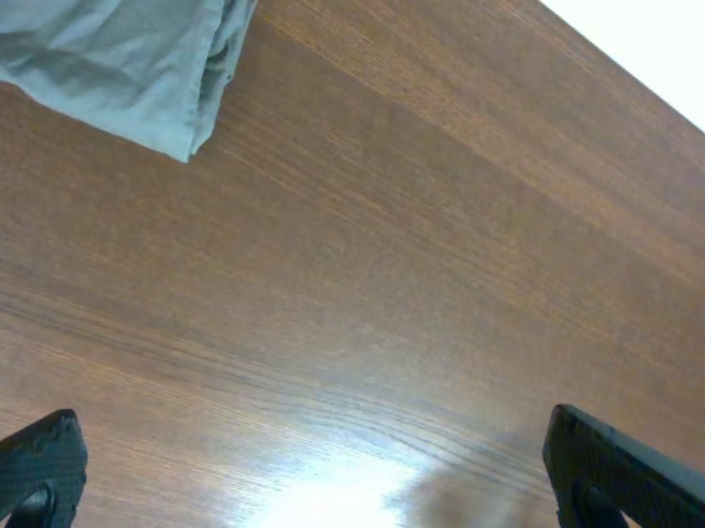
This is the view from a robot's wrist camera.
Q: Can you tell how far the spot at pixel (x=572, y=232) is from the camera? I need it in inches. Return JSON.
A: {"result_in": 19.0}
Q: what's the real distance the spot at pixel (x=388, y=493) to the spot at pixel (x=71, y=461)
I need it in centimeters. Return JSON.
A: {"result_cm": 40.3}
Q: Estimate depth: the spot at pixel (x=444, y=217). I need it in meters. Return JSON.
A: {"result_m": 0.430}
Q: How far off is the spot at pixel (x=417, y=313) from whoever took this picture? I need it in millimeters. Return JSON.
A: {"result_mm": 430}
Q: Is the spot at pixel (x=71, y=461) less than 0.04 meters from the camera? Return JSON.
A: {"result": false}
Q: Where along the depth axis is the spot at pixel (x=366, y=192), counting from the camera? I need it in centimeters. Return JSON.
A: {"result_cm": 40.1}
